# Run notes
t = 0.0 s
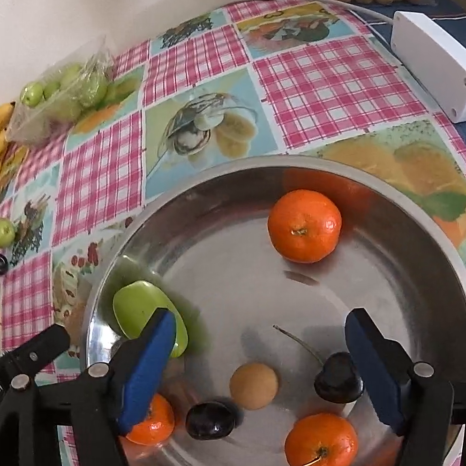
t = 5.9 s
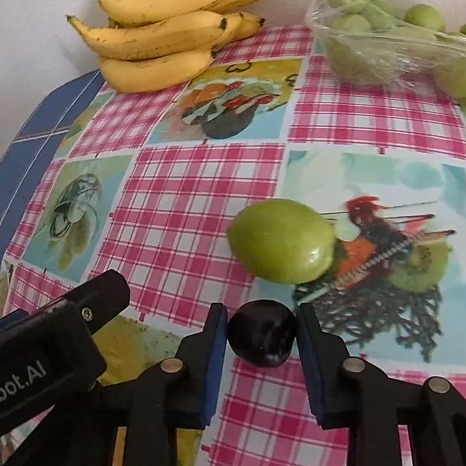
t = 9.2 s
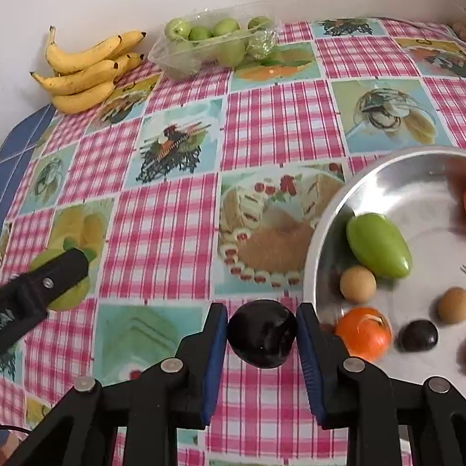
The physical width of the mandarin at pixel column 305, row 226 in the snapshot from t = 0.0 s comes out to 4.0 centimeters.
